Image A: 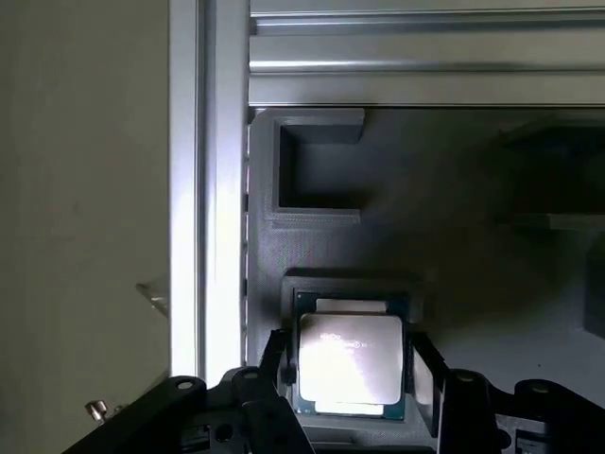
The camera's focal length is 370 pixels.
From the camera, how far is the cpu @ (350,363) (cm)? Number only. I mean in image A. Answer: 14.7
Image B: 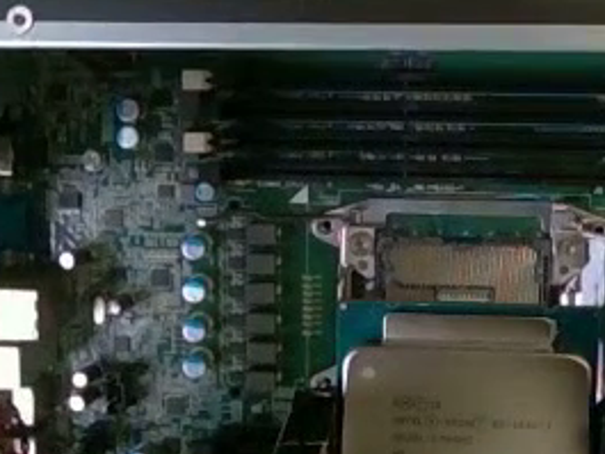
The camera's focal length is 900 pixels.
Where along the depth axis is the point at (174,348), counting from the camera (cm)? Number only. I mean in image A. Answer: 17.2
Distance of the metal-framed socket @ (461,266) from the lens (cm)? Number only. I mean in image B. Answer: 30.5
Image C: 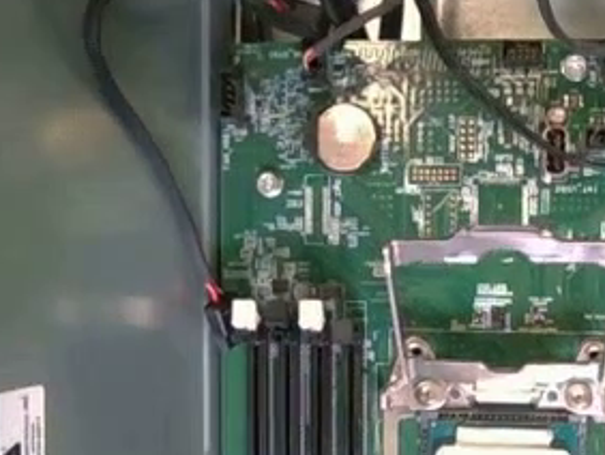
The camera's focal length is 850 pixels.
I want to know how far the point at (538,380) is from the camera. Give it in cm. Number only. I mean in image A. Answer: 9.9
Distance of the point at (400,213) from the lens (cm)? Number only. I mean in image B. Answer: 30.9
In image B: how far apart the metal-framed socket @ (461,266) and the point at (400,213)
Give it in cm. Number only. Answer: 2.8
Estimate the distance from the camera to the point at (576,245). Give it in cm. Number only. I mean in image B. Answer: 29.6
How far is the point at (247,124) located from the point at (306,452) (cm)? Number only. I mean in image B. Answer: 19.8
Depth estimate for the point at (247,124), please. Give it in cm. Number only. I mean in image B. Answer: 31.2
